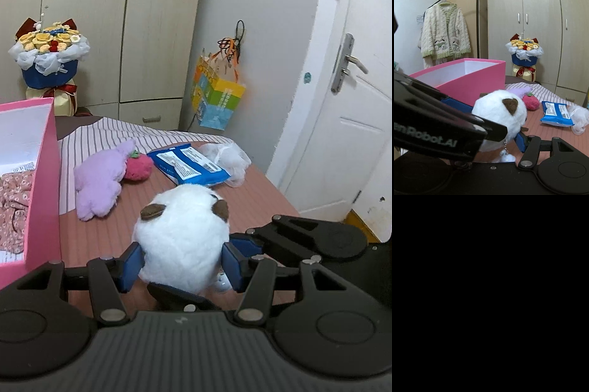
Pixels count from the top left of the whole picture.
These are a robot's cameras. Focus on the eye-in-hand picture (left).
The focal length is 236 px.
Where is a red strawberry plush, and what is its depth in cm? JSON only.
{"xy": [140, 168], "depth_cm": 32.2}
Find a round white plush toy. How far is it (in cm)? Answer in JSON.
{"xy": [184, 233], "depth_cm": 14.5}
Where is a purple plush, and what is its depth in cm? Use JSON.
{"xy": [102, 180], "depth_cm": 27.9}
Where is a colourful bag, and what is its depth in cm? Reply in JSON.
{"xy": [215, 95], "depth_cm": 75.3}
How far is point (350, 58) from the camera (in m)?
0.514
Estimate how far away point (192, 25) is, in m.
0.927
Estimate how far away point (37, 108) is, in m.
0.291
